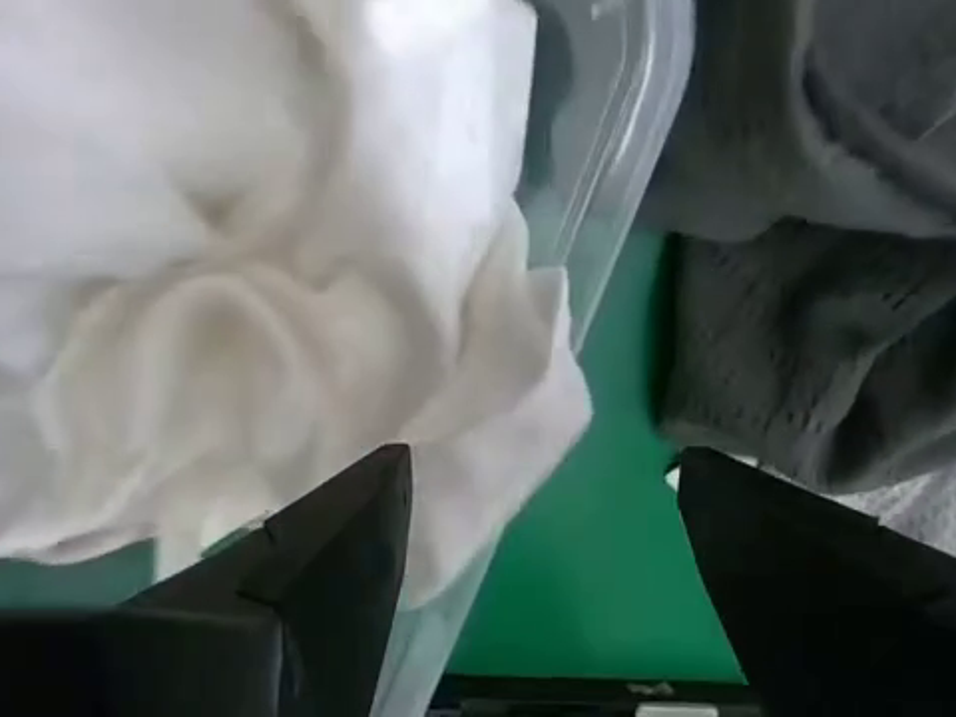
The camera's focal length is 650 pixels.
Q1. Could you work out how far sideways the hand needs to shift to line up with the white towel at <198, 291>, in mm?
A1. Probably 98 millimetres to the left.

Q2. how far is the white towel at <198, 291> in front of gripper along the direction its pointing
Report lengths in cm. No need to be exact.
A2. I'd say 9 centimetres.

